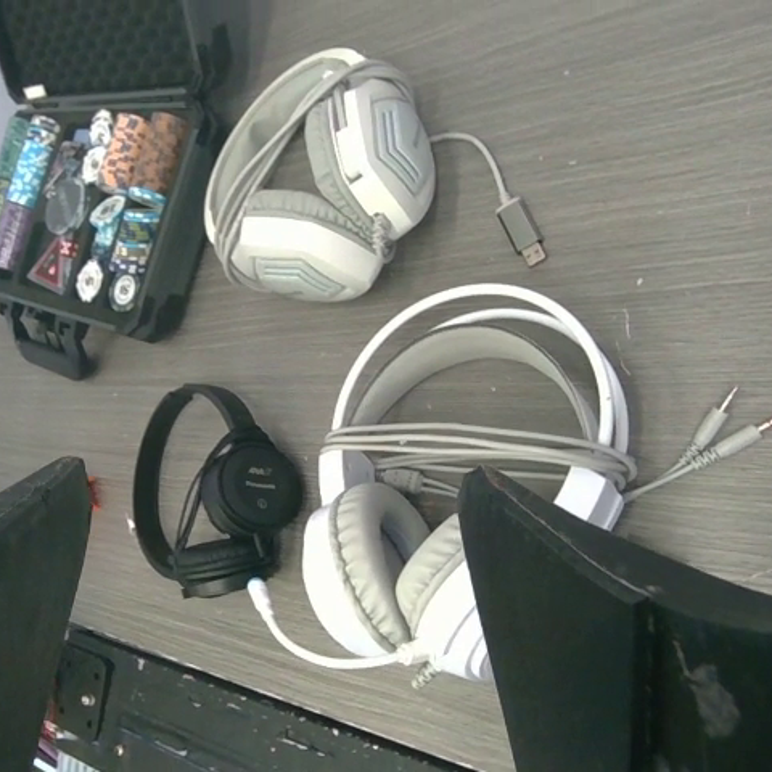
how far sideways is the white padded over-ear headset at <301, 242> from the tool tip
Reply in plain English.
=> 14 mm right or so.
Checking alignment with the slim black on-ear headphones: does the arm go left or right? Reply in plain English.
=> Left!
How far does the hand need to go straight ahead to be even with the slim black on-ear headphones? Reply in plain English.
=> Approximately 181 mm.
